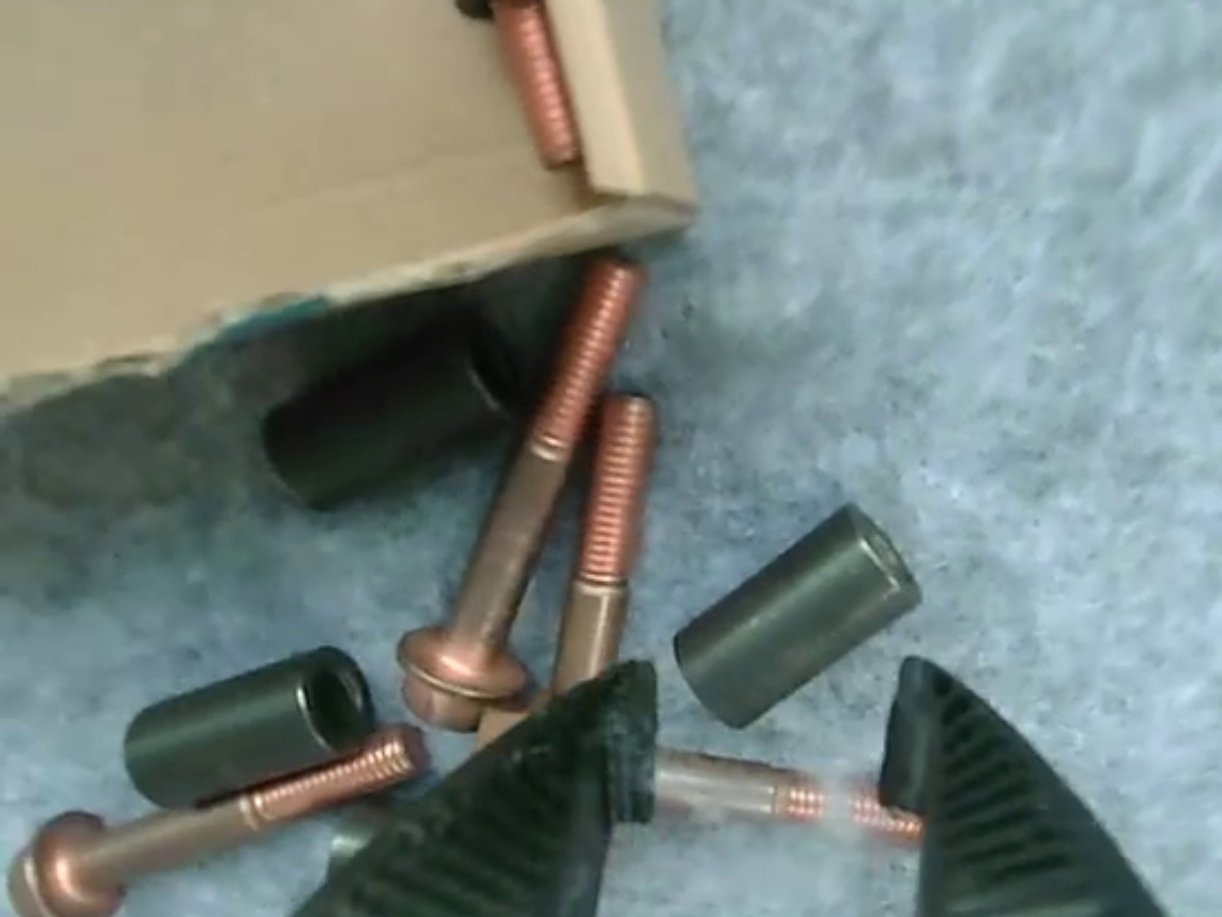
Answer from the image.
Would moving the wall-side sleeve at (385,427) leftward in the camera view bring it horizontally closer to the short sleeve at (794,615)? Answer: no
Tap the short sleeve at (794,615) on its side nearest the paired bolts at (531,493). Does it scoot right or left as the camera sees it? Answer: right
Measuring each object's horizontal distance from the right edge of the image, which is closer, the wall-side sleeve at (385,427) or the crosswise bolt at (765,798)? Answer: the crosswise bolt
